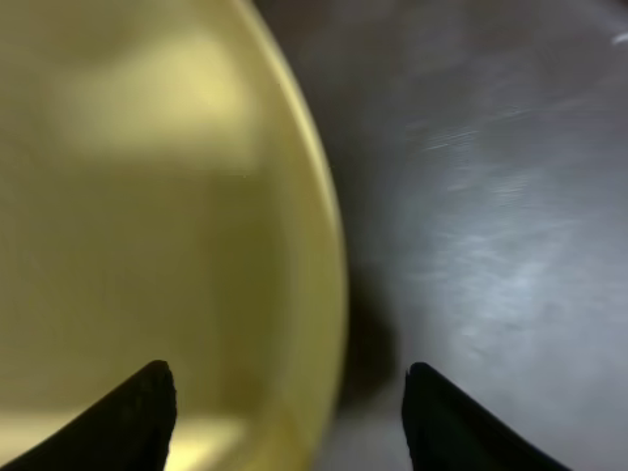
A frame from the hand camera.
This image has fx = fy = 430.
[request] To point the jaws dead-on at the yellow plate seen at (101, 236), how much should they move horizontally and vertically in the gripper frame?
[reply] 4.4 cm to the left, then 2.7 cm up
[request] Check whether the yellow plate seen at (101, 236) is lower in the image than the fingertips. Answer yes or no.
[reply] no
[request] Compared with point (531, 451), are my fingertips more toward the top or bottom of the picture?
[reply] top
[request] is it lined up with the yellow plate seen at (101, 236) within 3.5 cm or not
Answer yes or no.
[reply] no
